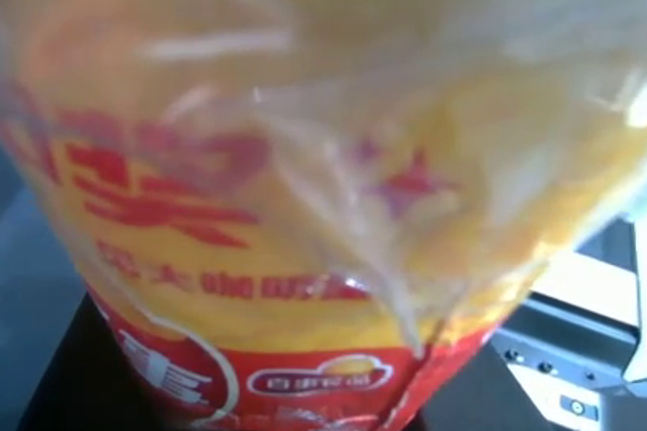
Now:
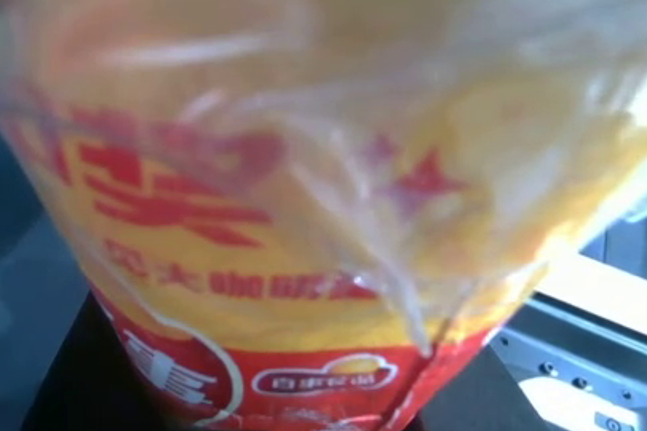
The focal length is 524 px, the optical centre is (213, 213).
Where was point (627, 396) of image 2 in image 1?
[590, 377]
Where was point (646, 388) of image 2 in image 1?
[609, 368]
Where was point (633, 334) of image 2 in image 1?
[595, 317]
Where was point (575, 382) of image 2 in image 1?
[541, 367]
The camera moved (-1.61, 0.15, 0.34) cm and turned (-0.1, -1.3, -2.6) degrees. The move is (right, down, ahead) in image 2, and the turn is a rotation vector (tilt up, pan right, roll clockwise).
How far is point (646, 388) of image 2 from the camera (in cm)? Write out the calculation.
In image 1: (609, 368)
Lens distortion: too large to triangulate
Depth by eye ≈ 37.3 cm
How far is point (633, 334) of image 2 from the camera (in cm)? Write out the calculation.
In image 1: (595, 317)
Lens distortion: too large to triangulate
Depth by eye ≈ 38.2 cm
